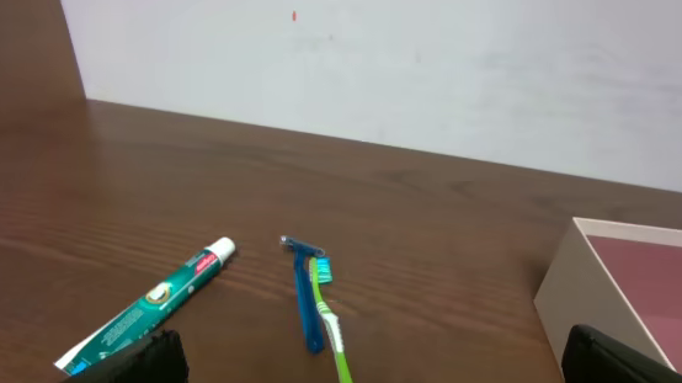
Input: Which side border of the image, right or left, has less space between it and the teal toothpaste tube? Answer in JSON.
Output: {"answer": "left"}
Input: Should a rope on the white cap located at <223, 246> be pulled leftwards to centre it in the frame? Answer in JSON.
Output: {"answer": "no"}
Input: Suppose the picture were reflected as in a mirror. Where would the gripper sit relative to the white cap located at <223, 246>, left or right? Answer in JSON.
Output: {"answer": "left"}
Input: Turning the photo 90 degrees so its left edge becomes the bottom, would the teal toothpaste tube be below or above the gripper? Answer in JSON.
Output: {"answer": "below"}
